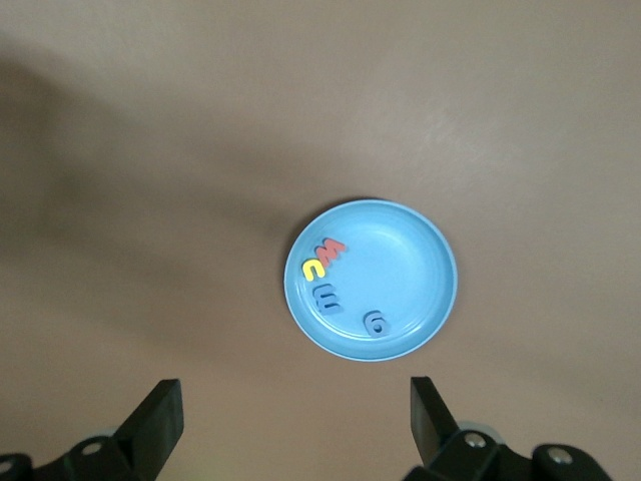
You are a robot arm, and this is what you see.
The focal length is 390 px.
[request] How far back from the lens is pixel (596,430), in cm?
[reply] 50.1
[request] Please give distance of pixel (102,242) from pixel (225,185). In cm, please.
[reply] 17.5
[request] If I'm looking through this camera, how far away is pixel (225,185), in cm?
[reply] 45.2
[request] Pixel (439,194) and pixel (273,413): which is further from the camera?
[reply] pixel (273,413)
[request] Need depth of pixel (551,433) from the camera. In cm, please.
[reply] 50.6
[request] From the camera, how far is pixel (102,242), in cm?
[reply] 47.8
